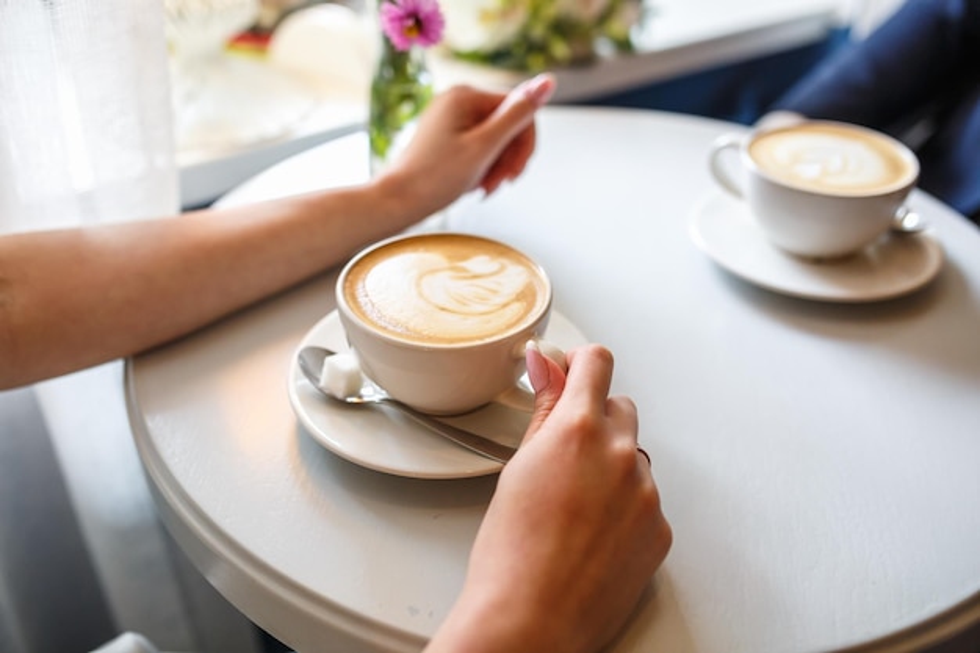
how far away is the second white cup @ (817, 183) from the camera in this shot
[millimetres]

about 871 millimeters

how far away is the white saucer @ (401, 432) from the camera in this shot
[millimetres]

about 712 millimeters

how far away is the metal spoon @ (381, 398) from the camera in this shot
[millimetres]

about 729 millimeters

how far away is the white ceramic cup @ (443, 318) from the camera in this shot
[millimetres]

about 712 millimeters

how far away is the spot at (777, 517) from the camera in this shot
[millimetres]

about 701 millimeters

